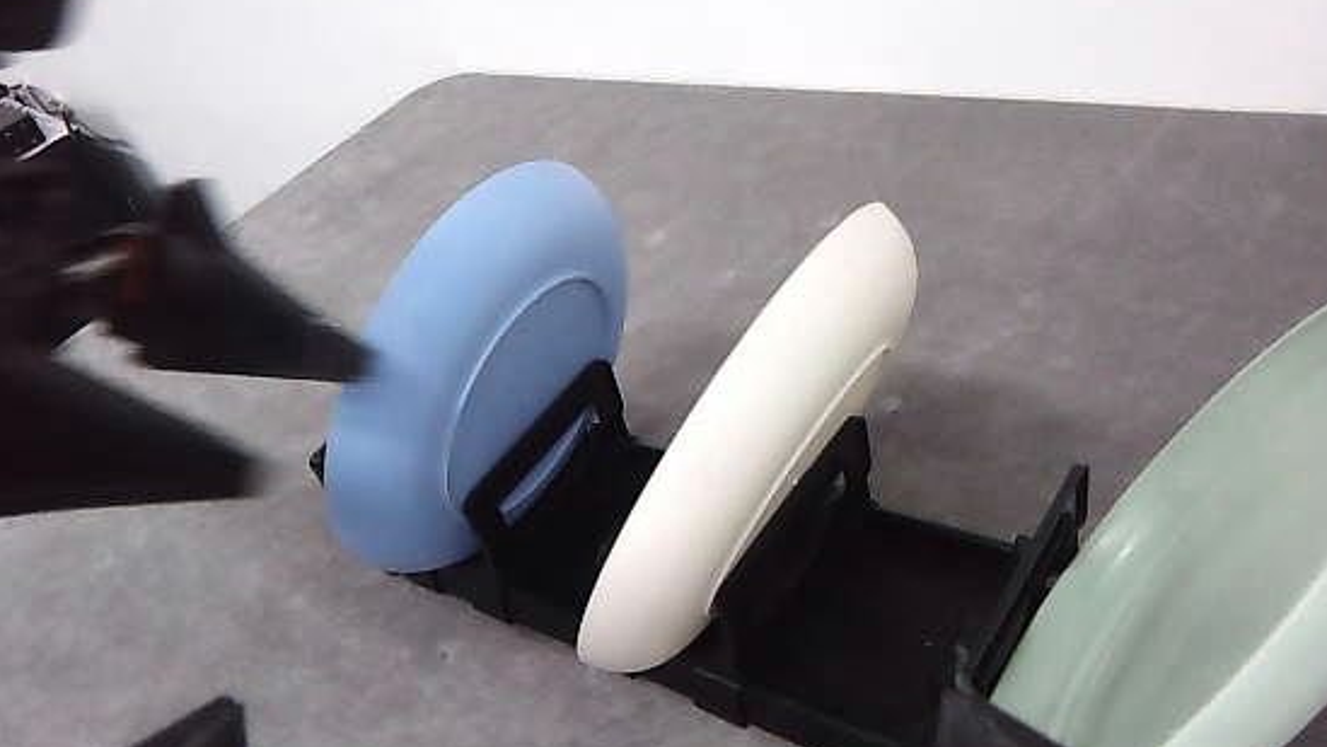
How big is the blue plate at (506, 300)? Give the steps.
Physical span: about 18.6 cm
Edges: (340, 543), (596, 188)
Span in the image = sqrt((596 - 340)^2 + (543 - 188)^2) = 438 px
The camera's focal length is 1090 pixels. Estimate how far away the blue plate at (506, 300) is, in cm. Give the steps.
Distance = focal length * physical span / span in the image = 1090 * 18.6 / 438 = 46.3 cm
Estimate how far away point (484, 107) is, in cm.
100.4
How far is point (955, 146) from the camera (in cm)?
71.1
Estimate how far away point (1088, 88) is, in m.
0.699
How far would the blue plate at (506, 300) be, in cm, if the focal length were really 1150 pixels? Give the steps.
Distance = focal length * physical span / span in the image = 1150 * 18.6 / 438 = 48.8 cm
